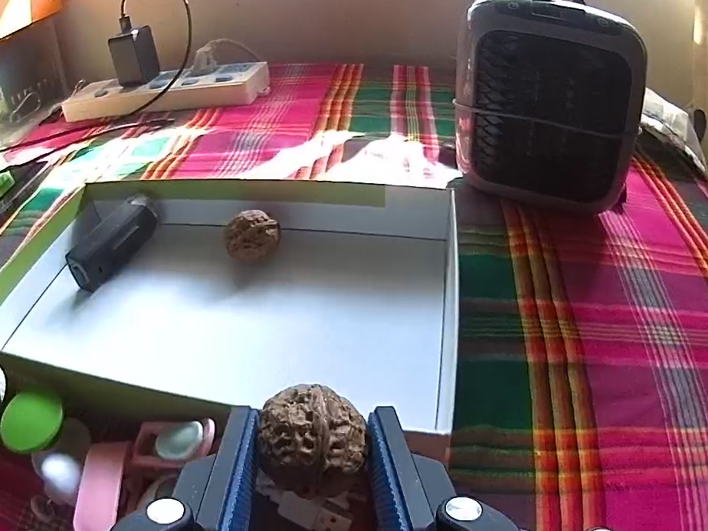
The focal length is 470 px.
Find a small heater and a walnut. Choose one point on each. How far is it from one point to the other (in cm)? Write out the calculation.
Small heater: at (551, 76), depth ≈ 21.4 cm
Walnut: at (313, 436), depth ≈ 10.6 cm
Offset across the image ≈ 20.5 cm
Depth offset = 21.4 − 10.6 = 10.8 cm
Total distance = √(offset across the image² + depth offset²) = √(20.5² + 10.8²) = 23.2 cm
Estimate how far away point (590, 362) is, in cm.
19.2
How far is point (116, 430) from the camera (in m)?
0.192
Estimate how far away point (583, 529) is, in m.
0.140
